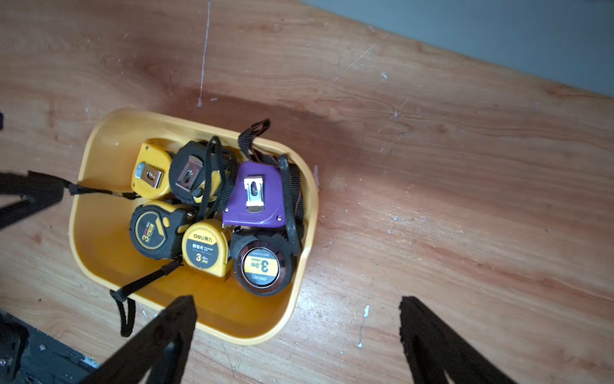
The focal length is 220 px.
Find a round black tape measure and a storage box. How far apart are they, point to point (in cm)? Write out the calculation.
Round black tape measure: at (161, 221), depth ≈ 22.8 cm
Storage box: at (105, 253), depth ≈ 22.8 cm
Offset in the image plane ≈ 6.8 cm
Depth offset = 22.8 - 22.8 = 0.0 cm
Straight-line distance = √(offset in the image plane² + depth offset²) = √(6.8² + 0.0²) = 6.8 cm
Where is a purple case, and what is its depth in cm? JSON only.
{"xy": [254, 210], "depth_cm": 20.7}
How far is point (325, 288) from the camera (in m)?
0.236
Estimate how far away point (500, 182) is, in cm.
20.7
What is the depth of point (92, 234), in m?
0.229
